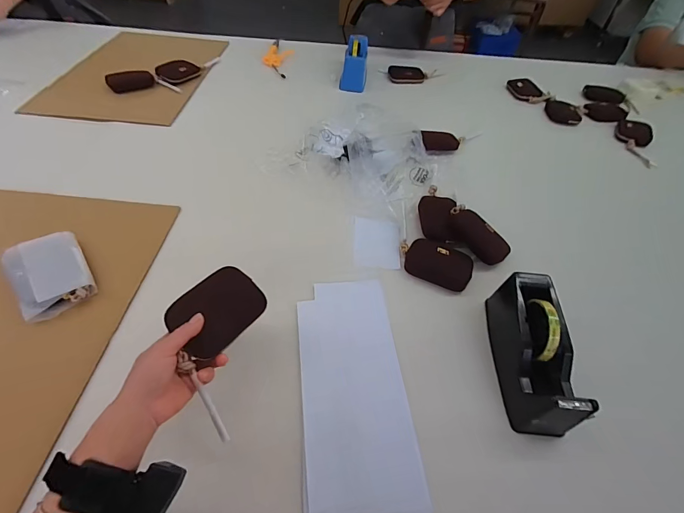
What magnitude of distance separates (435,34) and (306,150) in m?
0.73

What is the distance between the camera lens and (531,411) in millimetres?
417

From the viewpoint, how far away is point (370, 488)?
1.278ft

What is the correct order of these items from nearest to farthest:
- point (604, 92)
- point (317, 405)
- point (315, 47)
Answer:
point (317, 405)
point (604, 92)
point (315, 47)

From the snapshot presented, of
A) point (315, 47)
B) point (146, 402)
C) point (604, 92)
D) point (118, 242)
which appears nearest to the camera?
point (146, 402)

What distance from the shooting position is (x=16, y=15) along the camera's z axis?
1063mm

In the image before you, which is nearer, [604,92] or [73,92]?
[73,92]

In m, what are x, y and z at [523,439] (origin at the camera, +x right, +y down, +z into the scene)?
(0.272, 0.276, 0.510)

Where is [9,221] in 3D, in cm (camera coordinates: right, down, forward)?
(-57.4, -6.0, 58.6)

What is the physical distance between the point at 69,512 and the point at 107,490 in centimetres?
2.7

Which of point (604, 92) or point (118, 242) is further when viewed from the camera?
point (604, 92)

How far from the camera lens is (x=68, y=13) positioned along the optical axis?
115.1 cm

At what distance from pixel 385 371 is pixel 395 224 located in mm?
292

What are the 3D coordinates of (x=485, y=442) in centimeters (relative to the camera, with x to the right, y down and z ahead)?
(23.1, 29.8, 54.6)

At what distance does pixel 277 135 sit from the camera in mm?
809

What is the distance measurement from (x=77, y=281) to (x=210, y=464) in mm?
339

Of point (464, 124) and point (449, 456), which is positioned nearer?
point (449, 456)

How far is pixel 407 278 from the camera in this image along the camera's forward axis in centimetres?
60.1

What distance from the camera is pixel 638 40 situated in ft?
3.95

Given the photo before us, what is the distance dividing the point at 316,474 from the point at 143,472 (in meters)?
0.18

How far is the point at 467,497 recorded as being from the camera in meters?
0.54

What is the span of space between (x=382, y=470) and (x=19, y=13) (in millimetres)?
1608

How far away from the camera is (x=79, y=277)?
51.5 centimetres
